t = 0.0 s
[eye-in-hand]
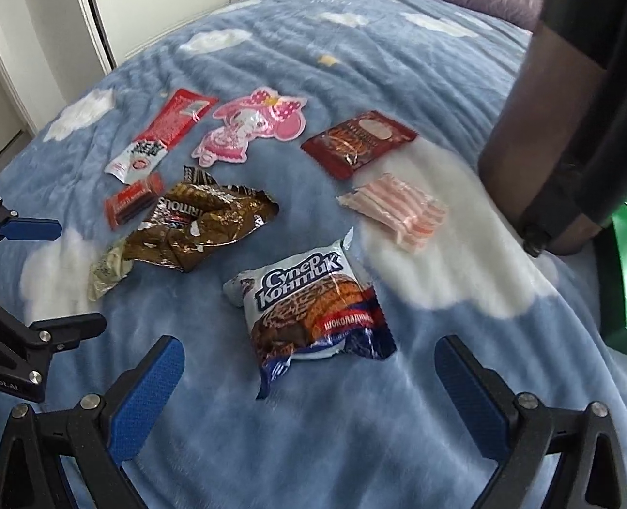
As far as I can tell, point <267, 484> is 0.122 m from the camera.
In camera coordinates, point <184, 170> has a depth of 0.224 m.
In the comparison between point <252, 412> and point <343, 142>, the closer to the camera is point <252, 412>.
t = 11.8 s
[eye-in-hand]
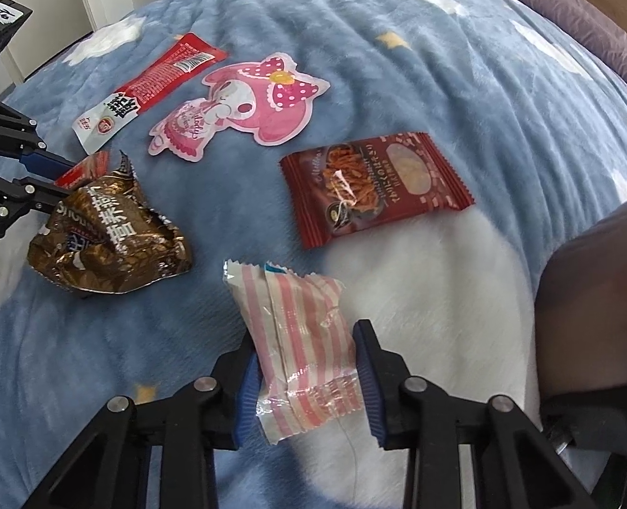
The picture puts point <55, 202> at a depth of 0.113 m.
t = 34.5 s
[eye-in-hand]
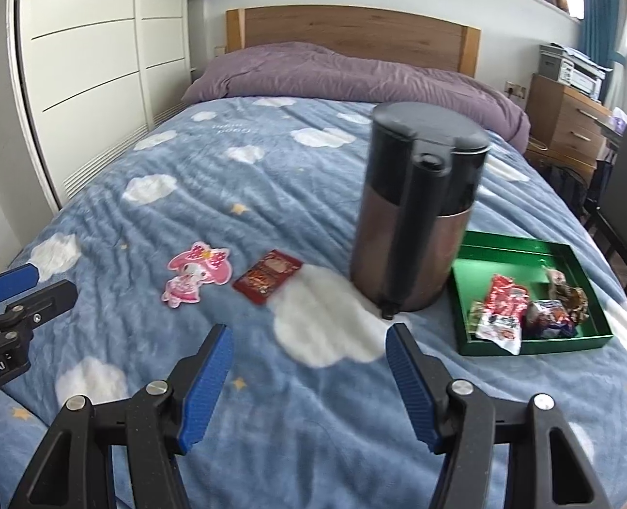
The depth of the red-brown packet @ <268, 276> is 0.398 m.
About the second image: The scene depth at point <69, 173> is 0.149 m.
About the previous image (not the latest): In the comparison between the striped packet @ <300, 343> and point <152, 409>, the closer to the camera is point <152, 409>.
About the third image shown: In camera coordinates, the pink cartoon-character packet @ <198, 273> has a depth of 0.397 m.
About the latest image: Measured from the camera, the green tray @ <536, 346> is 0.296 m away.
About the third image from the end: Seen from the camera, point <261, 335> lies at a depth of 0.143 m.
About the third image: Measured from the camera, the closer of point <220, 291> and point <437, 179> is point <437, 179>.
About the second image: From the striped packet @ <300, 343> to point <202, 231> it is 0.072 m.
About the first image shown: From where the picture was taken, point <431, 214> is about 0.200 m away.
